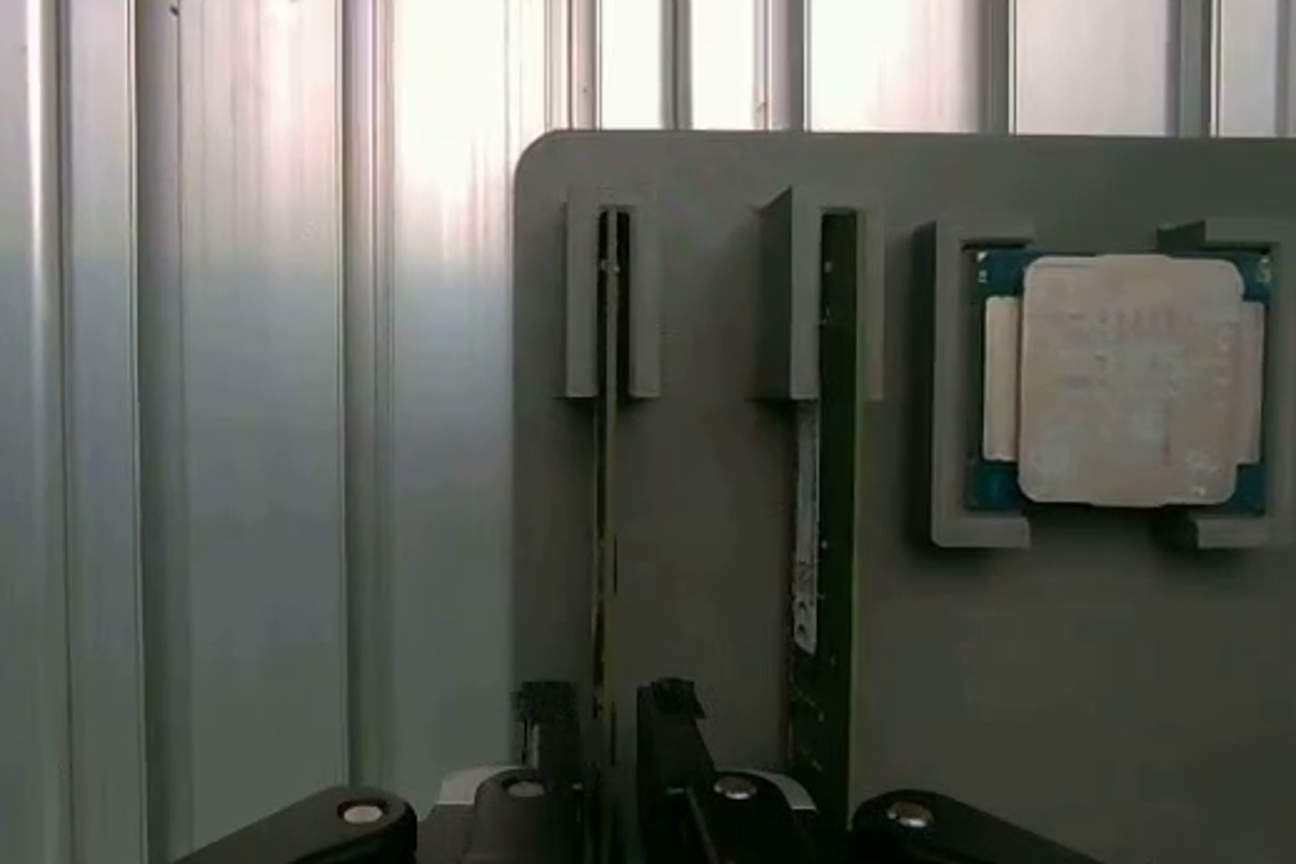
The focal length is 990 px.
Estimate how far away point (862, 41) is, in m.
0.187
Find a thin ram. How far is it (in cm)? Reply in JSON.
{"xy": [608, 455], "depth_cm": 15.5}
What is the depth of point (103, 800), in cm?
19.0
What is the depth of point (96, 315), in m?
0.188
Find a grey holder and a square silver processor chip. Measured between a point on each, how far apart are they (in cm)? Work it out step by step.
Grey holder: pixel (1062, 702), depth ≈ 18.2 cm
Square silver processor chip: pixel (1139, 383), depth ≈ 16.7 cm
Difference across the image ≈ 5.9 cm
Depth difference = 18.2 - 16.7 = 1.5 cm
Straight-line distance = sqrt(difference across the image^2 + depth difference^2) = sqrt(5.9^2 + 1.5^2) = 6.1 cm
